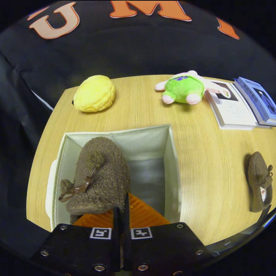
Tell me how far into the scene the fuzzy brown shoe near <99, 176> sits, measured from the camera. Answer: Around 12.0 cm.
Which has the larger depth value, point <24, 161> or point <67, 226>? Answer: That would be point <24, 161>.
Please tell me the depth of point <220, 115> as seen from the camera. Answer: Approximately 34.0 cm.
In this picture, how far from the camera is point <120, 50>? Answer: I'd estimate 46.2 cm.
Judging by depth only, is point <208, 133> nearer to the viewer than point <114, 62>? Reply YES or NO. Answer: YES
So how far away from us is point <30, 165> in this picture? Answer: 63.7 cm or so.
